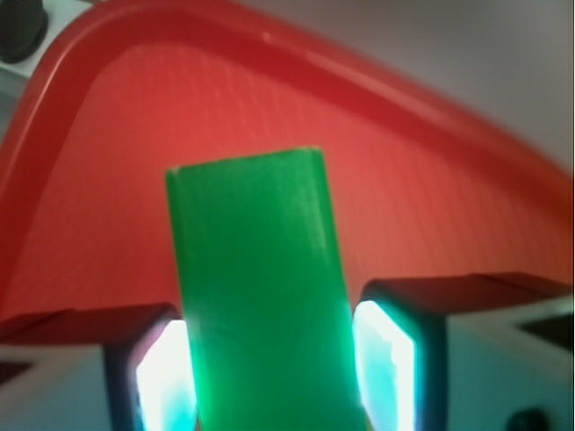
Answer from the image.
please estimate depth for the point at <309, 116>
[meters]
0.129m
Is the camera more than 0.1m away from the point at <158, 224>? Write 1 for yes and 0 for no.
1
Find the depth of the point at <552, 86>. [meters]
0.137m
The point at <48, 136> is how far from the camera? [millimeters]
121mm
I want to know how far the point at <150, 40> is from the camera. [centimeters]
12.5cm
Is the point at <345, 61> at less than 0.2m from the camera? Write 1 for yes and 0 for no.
1
